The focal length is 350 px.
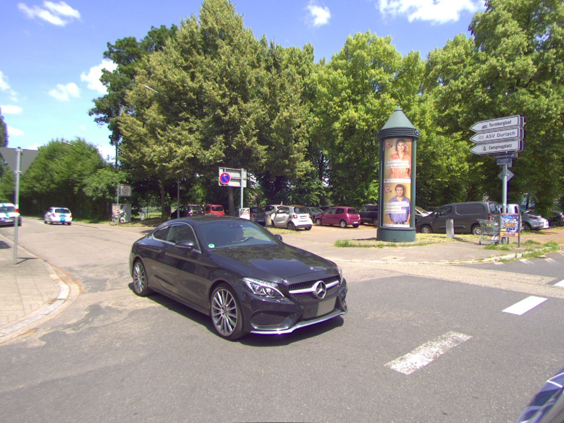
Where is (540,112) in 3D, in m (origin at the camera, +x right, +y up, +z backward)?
(12.40, 4.59, -16.98)

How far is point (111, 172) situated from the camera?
106 feet

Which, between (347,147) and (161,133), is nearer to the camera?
(161,133)

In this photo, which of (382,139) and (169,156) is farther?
(169,156)

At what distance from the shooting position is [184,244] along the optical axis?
4879 millimetres

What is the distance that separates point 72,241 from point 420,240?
14.3m

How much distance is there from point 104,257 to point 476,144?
14.3m

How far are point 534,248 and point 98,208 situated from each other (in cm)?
3690

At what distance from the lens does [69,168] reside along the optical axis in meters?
41.2

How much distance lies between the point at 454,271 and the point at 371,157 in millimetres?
23470

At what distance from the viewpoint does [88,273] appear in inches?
329

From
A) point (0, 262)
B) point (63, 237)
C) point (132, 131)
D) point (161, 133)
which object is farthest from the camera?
point (132, 131)

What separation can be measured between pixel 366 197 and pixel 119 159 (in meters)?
23.1

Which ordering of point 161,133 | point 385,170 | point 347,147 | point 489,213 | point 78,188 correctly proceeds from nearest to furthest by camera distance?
point 385,170 → point 489,213 → point 161,133 → point 347,147 → point 78,188

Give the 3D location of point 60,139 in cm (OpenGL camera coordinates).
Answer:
(-2880, 899, -4484)

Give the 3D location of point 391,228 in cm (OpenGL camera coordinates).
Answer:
(433, -65, -1396)

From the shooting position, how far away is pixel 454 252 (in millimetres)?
11804

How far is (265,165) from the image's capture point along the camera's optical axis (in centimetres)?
2267

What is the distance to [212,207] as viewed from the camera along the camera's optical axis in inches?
1351

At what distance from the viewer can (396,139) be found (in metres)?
13.9

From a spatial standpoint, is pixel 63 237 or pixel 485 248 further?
pixel 63 237

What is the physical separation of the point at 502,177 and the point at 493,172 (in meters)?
0.62

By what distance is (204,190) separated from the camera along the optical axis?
4370 cm
